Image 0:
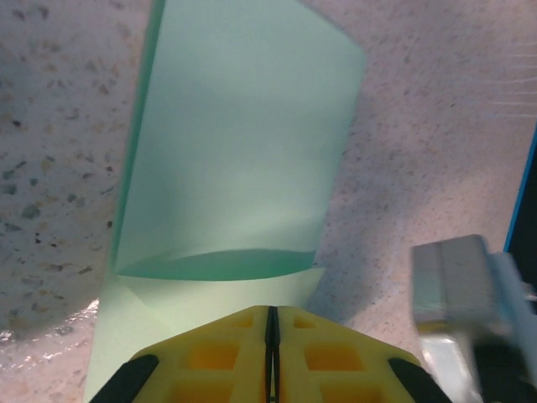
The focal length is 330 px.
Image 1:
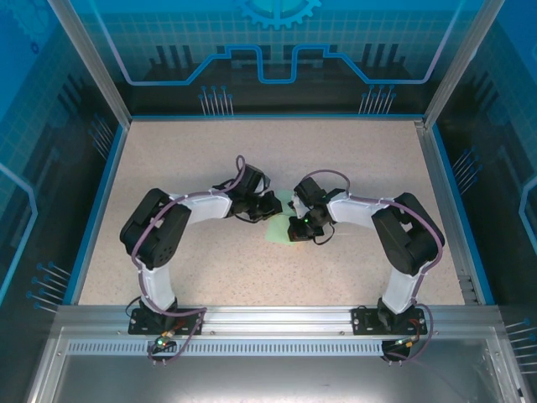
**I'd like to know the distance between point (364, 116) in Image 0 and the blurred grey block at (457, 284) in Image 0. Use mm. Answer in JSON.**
{"estimate_mm": 97}

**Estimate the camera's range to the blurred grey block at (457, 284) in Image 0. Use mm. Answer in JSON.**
{"estimate_mm": 93}

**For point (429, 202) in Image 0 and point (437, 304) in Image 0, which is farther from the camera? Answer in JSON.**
{"estimate": "point (429, 202) in Image 0"}

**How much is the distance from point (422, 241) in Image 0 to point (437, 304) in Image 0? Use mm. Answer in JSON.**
{"estimate_mm": 181}

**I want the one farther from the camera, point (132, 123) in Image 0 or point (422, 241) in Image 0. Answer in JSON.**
{"estimate": "point (422, 241) in Image 0"}

